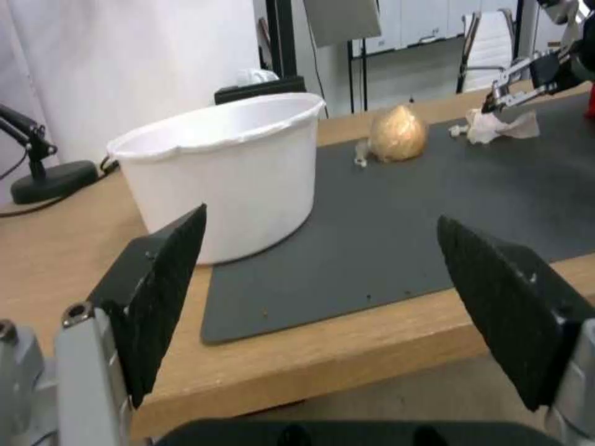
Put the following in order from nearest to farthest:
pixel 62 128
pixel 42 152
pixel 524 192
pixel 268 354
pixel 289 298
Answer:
pixel 268 354
pixel 289 298
pixel 524 192
pixel 42 152
pixel 62 128

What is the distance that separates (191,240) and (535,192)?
1.158 feet

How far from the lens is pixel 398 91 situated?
3093 mm

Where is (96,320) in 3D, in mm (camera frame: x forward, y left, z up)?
(71, 47, -18)

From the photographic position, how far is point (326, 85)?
9.729ft

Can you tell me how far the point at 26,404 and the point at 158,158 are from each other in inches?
7.56

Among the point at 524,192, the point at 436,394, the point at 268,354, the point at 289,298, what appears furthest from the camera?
the point at 436,394

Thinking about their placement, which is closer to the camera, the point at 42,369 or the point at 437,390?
the point at 42,369

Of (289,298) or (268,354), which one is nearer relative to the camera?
(268,354)

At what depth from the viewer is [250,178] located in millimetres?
255

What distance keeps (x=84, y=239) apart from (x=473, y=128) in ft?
1.886

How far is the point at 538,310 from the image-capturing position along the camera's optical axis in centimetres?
7.6

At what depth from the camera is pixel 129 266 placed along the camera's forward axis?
0.280 feet

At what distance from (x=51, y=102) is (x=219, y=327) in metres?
0.795

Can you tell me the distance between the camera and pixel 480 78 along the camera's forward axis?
2.221 meters

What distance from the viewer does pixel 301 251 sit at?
11.28 inches

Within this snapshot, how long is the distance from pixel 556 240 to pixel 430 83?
129.31 inches

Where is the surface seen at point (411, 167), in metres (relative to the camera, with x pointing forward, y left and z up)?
(0.419, -0.159, 0.057)

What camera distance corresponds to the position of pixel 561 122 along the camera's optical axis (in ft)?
1.589

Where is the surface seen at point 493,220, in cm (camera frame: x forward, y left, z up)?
(28.1, -18.5, 0.1)

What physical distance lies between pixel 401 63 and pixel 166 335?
131.75 inches

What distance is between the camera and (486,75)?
2.170 m

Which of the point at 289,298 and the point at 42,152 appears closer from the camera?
the point at 289,298
